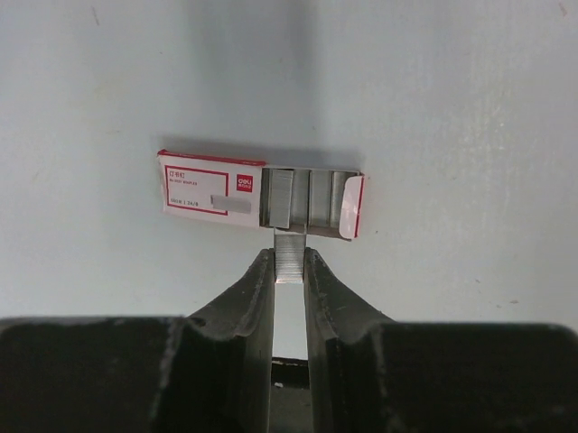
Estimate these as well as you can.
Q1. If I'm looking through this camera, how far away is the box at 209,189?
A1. 217 mm

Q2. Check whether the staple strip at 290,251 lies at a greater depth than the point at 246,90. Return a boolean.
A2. false

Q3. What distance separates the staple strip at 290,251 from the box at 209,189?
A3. 88 mm

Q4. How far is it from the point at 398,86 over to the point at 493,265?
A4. 115 mm

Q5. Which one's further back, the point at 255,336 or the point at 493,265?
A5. the point at 493,265

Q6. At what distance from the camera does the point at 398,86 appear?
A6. 182 mm

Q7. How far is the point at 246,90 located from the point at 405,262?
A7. 139 mm

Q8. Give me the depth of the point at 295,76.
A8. 193 mm

